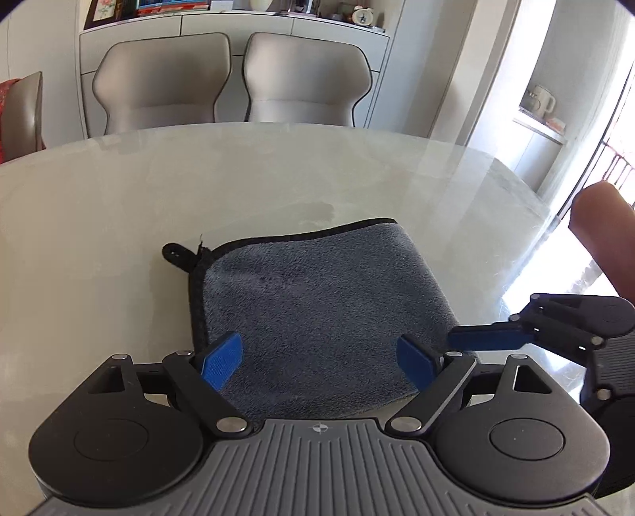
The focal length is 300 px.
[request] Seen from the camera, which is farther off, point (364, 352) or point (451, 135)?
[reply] point (451, 135)
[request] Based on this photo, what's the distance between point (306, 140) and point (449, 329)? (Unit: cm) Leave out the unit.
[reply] 34.9
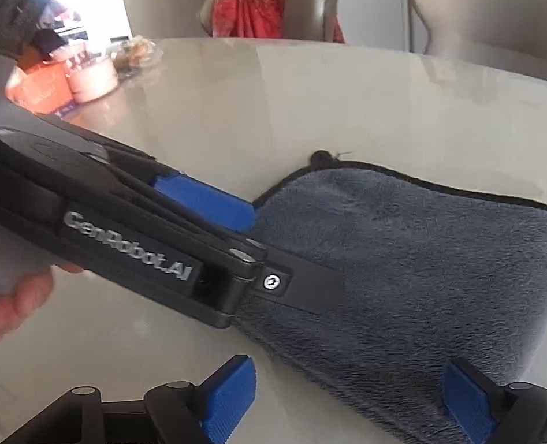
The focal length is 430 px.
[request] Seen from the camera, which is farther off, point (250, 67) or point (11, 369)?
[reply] point (250, 67)
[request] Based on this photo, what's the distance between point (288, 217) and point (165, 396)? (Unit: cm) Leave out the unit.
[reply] 17.9
